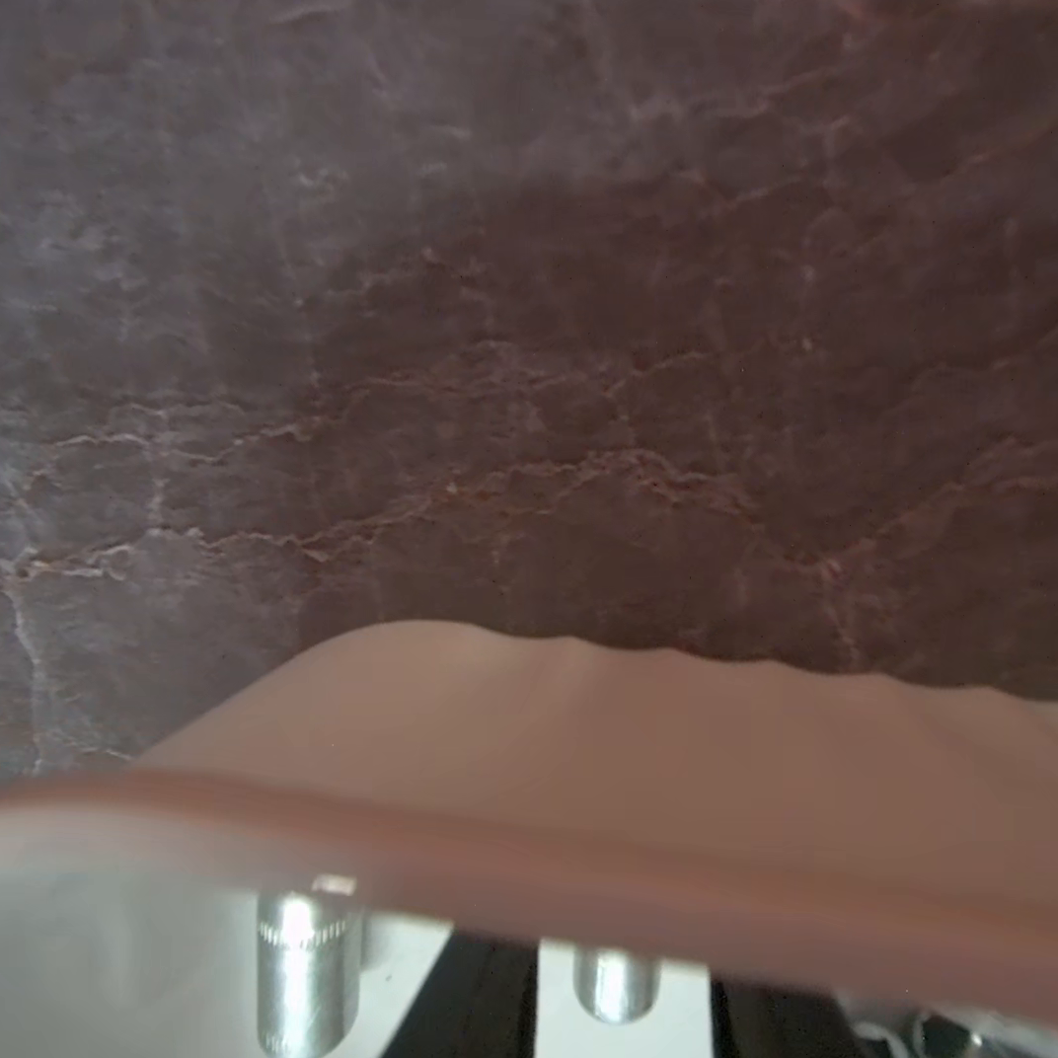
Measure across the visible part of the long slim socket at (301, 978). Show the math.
Real span ≈ 1.6 cm
Opposite edges: (258, 978), (358, 978)
Span in the image = 358 − 258 = 100 px
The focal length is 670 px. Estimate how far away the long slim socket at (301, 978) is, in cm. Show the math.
Depth = focal length × real span ÷ span in the image = 670 × 1.6 ÷ 100 = 10.7 cm
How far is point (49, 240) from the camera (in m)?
0.11
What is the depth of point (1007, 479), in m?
0.10
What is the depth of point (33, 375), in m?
0.11
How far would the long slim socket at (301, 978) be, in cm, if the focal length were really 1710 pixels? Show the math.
Depth = focal length × real span ÷ span in the image = 1710 × 1.6 ÷ 100 = 27.4 cm
